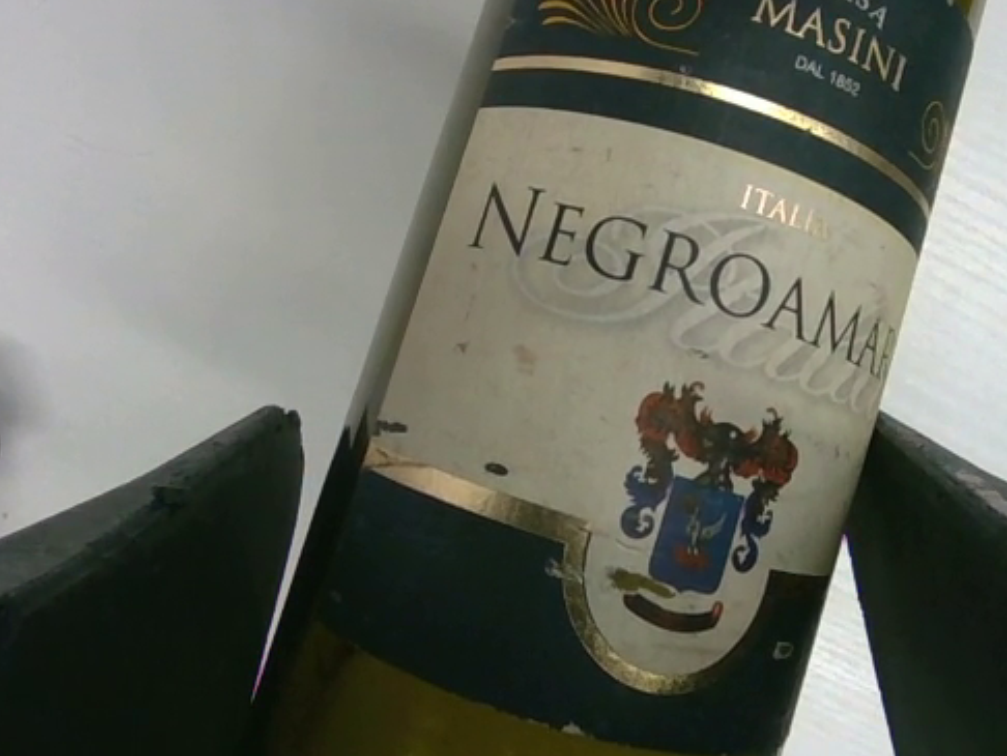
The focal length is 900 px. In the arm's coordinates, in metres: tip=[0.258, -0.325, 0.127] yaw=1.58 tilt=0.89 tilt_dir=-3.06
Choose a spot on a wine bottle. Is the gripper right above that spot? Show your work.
Wine bottle: at (554, 599)
Where the gripper would land: (567, 425)
Error right in the image: about 0.004 m
Error up in the image: about -0.013 m
Image right, in the arm's axes = (cos(yaw), sin(yaw)) = (cos(1.58), sin(1.58)) = (-0.009, 1.000)
Image up, in the arm's axes = (-sin(yaw), cos(yaw)) = (-1.000, -0.009)
Move = error right * image right + error up * image up = 0.004 * (-0.009, 1.000) + (-0.013) * (-1.000, -0.009) = (0.013, 0.004) m
New position = tip + move = (0.258, -0.325) + (0.013, 0.004) = (0.271, -0.321) m
Distance to move = sqrt(0.013^2 + 0.004^2) = 0.014 m
Lined up (within 0.02 m)? 0.014 < 0.02, so yes
